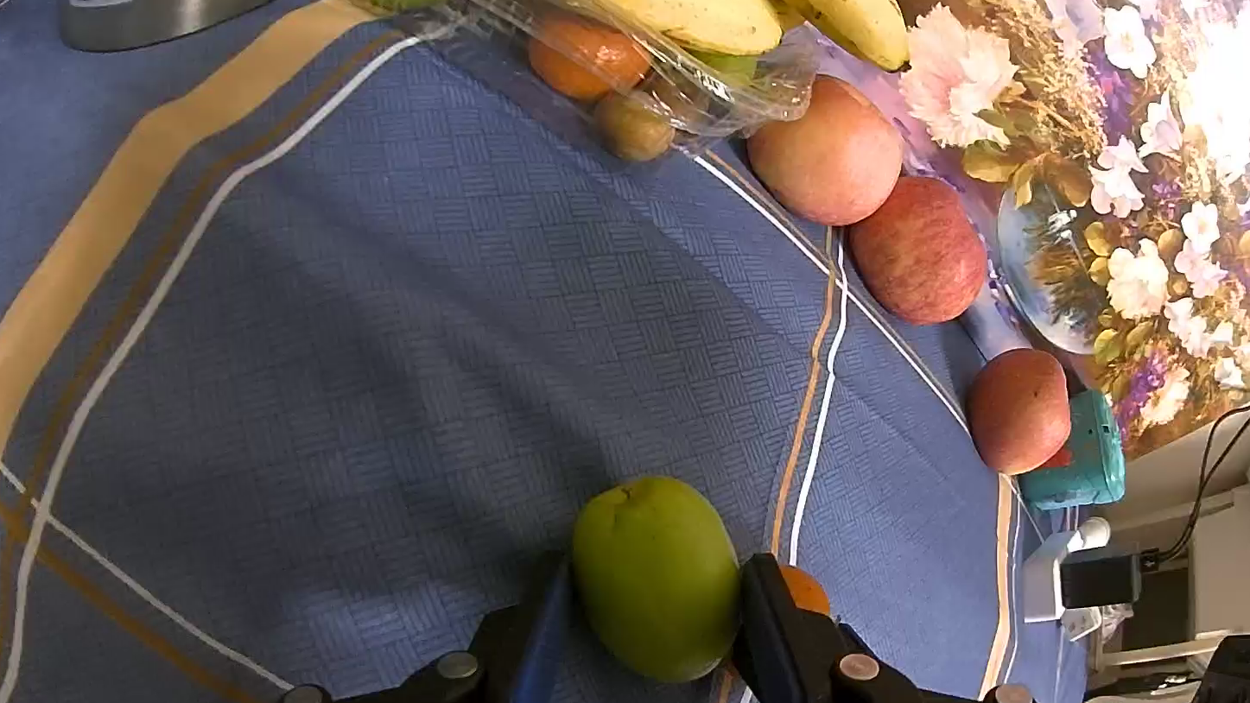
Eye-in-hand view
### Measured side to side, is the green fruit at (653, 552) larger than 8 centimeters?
no

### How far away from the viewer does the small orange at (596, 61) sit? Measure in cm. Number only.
14.6

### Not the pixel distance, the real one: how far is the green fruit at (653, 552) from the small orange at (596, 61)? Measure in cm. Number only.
15.4

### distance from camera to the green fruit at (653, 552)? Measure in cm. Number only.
10.9

